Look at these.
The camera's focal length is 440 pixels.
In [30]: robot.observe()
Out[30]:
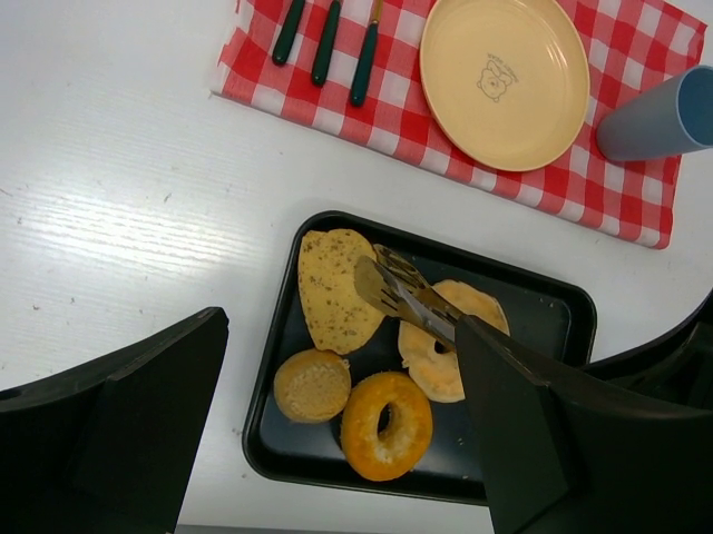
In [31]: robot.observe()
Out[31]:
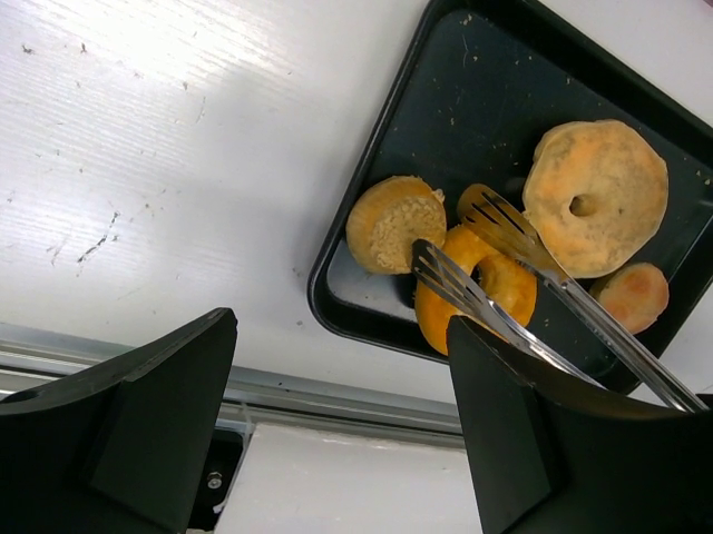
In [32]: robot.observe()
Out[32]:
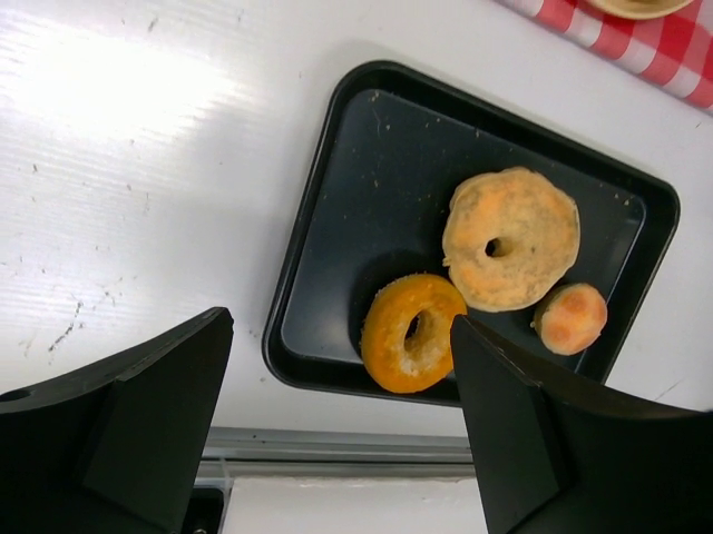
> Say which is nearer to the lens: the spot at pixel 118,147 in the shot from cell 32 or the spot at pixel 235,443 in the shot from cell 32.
The spot at pixel 118,147 in the shot from cell 32.
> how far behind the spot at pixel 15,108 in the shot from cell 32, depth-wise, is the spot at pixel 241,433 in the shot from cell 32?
4.2 in.
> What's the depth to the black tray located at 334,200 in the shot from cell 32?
12.6 in.
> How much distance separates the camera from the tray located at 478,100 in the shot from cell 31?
11.3 in.
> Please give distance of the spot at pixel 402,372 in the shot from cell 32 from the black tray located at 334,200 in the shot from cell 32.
5.5 in.
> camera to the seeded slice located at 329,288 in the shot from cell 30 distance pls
15.1 in.
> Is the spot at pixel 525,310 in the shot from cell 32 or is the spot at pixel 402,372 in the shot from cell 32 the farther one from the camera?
The spot at pixel 525,310 in the shot from cell 32.
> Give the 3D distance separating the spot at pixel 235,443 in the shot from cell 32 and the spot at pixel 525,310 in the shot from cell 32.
11.0 in.
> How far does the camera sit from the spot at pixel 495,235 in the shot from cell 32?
12.8 in.
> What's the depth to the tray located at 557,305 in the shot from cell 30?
19.1 in.
